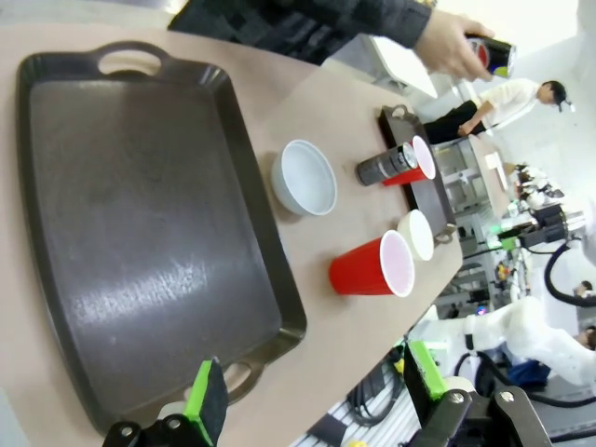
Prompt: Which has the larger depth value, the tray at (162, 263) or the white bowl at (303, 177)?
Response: The white bowl is further away.

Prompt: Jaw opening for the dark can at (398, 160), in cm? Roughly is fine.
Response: That'd be about 5cm.

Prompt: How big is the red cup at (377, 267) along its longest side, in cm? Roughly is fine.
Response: It's 13cm long.

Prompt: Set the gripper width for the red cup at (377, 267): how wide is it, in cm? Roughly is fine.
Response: Looks like 8cm.

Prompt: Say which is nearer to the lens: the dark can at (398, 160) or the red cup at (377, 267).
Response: The red cup is the nearer one.

